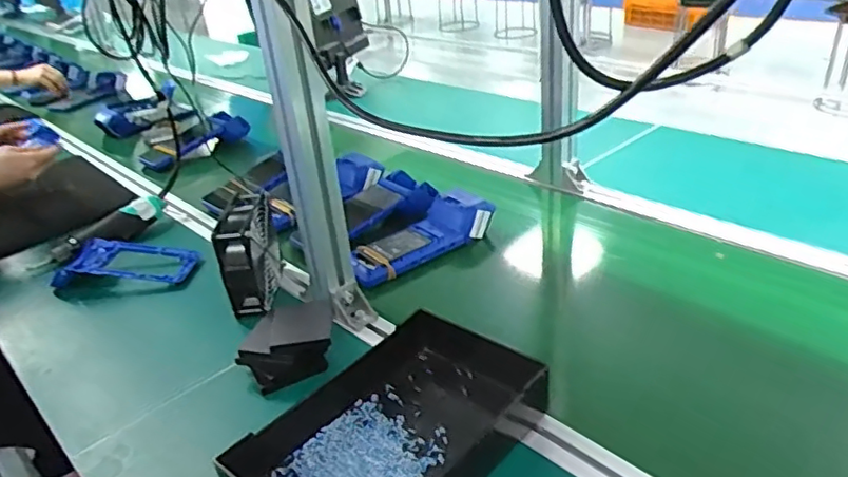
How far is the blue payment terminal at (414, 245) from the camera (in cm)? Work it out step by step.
Opposite edges: (353, 268), (493, 204)
Real size ~ 21.1 cm
Apparent size = sqrt((493 - 353)**2 + (268 - 204)**2) = 154 px
Focal length ~ 660 px
Depth = focal length * real size / apparent size = 660 * 21.1 / 154 = 90.4 cm
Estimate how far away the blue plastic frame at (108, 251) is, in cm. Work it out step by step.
Opposite edges: (59, 268), (199, 263)
Real size ~ 19.5 cm
Apparent size = sqrt((199 - 59)**2 + (268 - 263)**2) = 140 px
Depth = focal length * real size / apparent size = 660 * 19.5 / 140 = 91.9 cm
